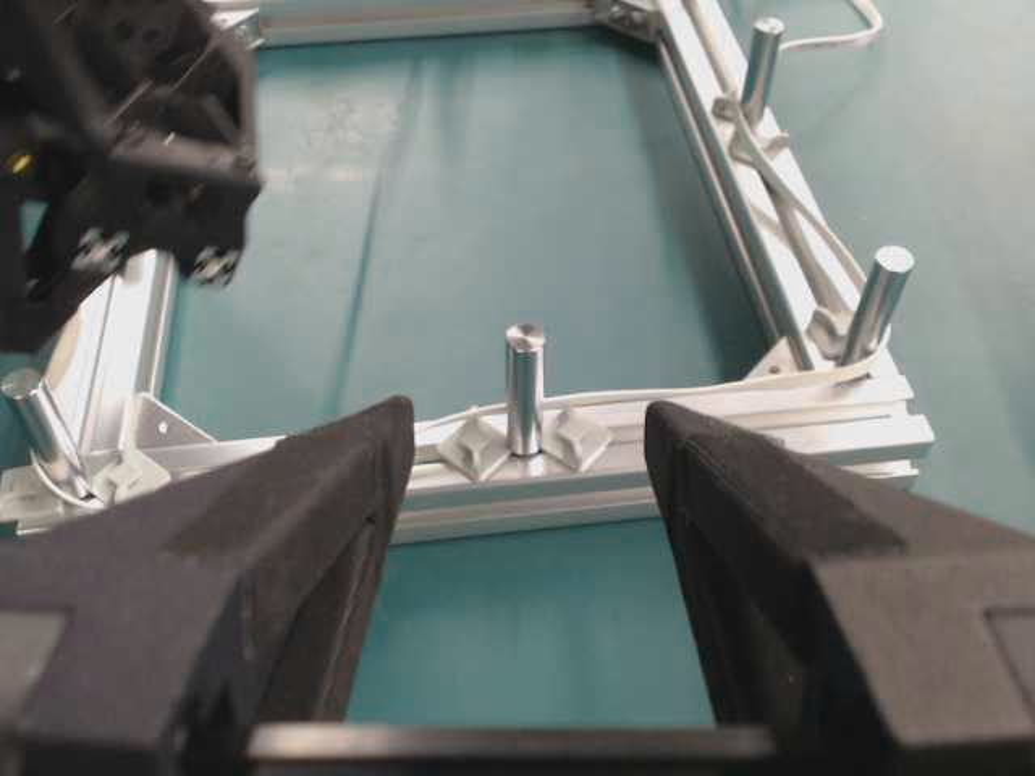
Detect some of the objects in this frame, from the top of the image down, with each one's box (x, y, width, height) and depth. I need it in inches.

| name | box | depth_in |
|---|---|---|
| white cable | [779, 0, 106, 53] | 23.2 |
| aluminum frame | [0, 0, 935, 543] | 14.7 |
| silver metal peg | [741, 18, 45, 110] | 16.7 |
| white cable | [729, 99, 136, 190] | 17.7 |
| silver metal peg | [839, 246, 76, 119] | 12.9 |
| white cable | [47, 307, 35, 79] | 15.0 |
| silver metal peg | [506, 323, 39, 133] | 12.2 |
| silver metal peg | [0, 369, 92, 129] | 11.6 |

